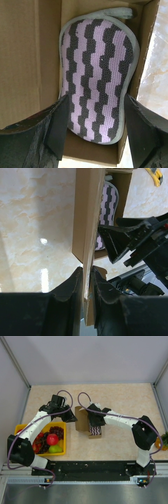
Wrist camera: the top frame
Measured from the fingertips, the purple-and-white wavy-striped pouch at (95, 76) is 2.2 cm away.
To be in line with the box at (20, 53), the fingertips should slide 6.4 cm left.
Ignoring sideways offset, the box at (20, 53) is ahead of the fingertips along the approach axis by 1.6 cm.
